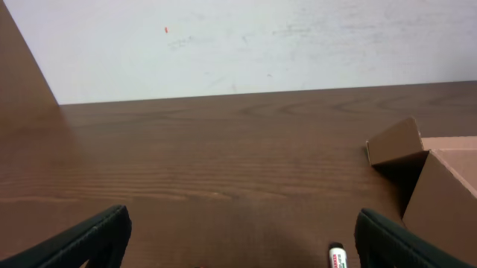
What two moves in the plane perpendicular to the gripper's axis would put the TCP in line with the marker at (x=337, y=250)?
9.7 cm right / 13.7 cm down
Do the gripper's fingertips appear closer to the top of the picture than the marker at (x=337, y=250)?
yes
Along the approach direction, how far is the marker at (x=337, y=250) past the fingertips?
9.3 cm
